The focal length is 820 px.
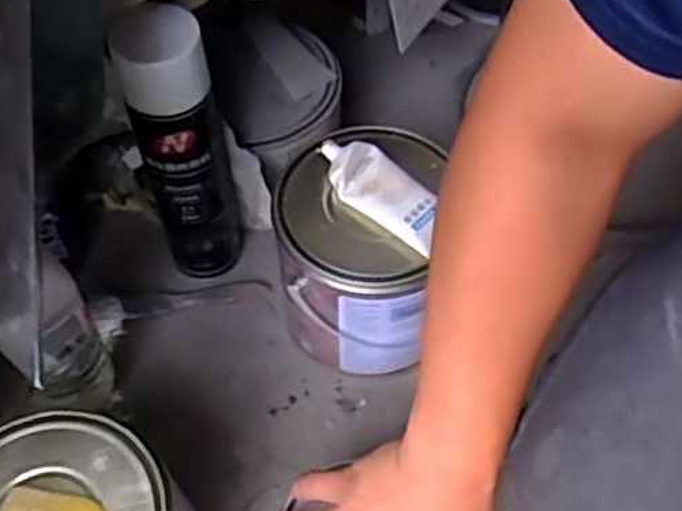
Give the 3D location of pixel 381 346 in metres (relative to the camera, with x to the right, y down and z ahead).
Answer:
(0.033, 0.075, 0.672)

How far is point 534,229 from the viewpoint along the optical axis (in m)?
0.388

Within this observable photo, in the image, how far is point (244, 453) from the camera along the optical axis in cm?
69.7

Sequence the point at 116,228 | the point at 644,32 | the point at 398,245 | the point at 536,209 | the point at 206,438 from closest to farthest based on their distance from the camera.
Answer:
the point at 644,32 → the point at 536,209 → the point at 398,245 → the point at 206,438 → the point at 116,228

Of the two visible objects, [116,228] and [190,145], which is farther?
[116,228]

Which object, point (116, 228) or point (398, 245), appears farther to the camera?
point (116, 228)

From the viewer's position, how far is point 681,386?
14.82 inches

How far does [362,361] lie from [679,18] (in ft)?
1.490

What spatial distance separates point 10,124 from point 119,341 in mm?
369

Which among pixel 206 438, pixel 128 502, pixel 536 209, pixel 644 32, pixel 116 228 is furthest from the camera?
pixel 116 228

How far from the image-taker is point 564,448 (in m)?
0.395

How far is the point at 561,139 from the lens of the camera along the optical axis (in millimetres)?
360

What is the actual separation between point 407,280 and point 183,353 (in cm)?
24.8

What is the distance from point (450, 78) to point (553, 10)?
645 mm

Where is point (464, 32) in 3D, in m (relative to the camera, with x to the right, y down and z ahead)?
(0.149, -0.270, 0.988)

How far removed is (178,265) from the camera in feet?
2.500

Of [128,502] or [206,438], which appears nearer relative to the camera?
[128,502]

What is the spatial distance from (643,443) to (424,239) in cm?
26.4

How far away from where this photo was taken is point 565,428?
40.1cm

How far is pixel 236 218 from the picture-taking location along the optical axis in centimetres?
80.2

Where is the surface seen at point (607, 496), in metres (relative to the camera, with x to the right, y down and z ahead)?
(0.122, 0.111, 0.372)

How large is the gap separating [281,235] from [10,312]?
255 millimetres

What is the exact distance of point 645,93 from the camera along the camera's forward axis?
330 millimetres
